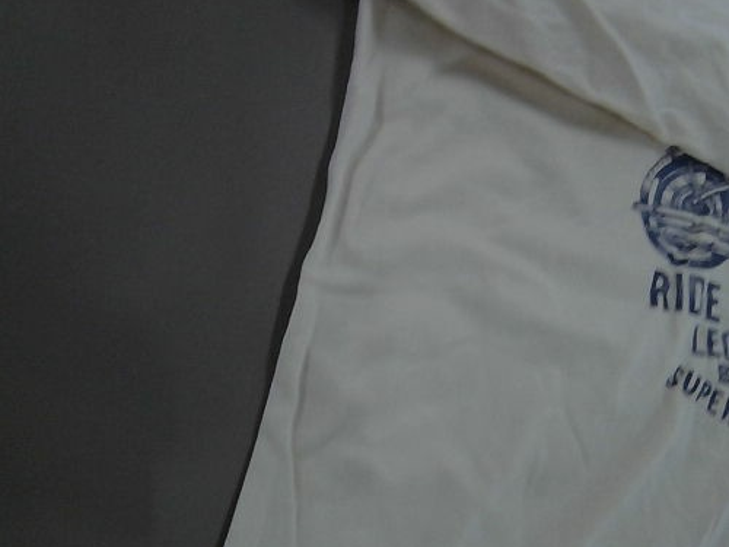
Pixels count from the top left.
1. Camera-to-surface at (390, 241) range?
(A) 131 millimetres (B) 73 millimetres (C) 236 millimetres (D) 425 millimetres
(C) 236 millimetres
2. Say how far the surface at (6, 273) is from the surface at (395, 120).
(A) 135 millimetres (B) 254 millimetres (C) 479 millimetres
(A) 135 millimetres
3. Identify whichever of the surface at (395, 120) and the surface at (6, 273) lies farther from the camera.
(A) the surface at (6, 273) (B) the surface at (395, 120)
(B) the surface at (395, 120)
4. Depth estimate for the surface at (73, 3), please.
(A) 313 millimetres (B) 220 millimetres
(B) 220 millimetres
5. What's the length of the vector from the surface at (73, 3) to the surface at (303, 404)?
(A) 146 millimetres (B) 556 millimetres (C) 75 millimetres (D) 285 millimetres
(A) 146 millimetres
